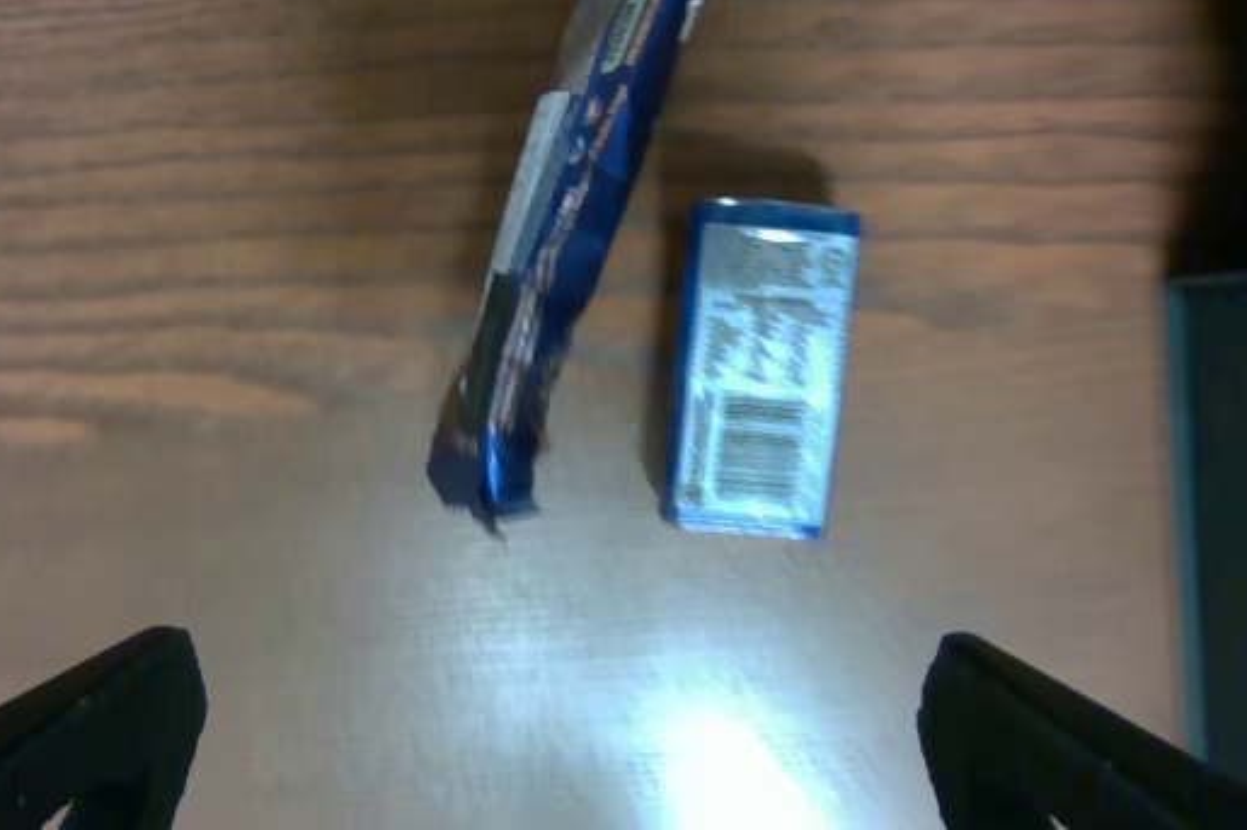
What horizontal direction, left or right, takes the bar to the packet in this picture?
right
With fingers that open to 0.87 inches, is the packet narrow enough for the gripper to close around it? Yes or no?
No.
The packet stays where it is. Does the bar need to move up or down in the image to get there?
down
